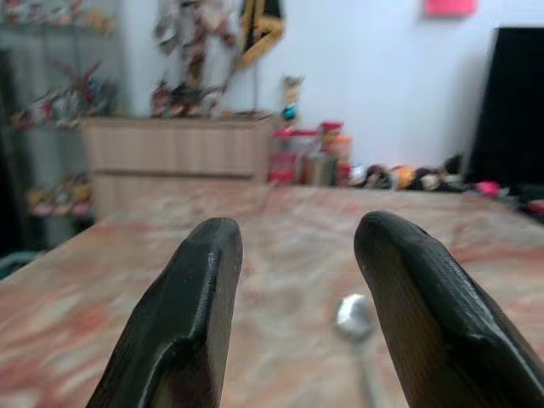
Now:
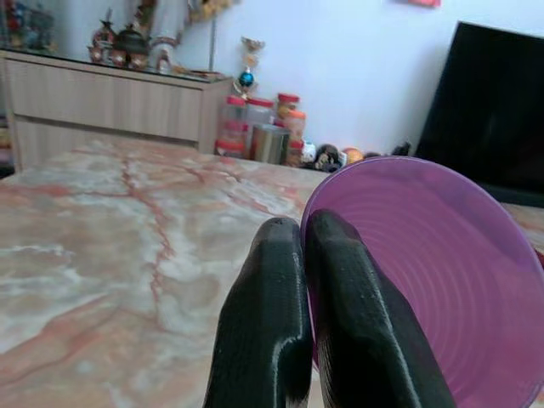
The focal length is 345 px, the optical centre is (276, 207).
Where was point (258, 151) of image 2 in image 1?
[309, 178]
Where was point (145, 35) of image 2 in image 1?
[196, 88]
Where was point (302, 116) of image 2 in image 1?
[347, 141]
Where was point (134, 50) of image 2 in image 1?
[189, 102]
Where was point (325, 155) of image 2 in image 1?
[374, 175]
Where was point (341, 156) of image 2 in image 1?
[390, 176]
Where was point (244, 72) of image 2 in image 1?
[286, 108]
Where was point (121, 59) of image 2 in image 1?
[179, 111]
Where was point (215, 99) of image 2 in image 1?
[264, 135]
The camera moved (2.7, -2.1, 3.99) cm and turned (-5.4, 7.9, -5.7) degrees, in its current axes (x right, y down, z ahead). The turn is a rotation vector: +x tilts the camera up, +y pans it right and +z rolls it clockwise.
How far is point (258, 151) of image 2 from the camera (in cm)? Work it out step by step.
In image 1: (309, 178)
Lens distortion: small
With the camera's turn undone = (309, 178) rotated by (5.4, -7.9, 5.7) degrees = (266, 146)
Disparity in x = 266 − 258 = 8 px, too small to triangulate
Estimated depth ≈ 131.3 cm
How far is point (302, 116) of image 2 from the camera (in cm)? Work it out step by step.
In image 1: (347, 141)
Lens distortion: small
With the camera's turn undone = (347, 141) rotated by (5.4, -7.9, 5.7) degrees = (307, 113)
Disparity in x = 307 − 302 = 5 px, too small to triangulate
Estimated depth ≈ 142.8 cm
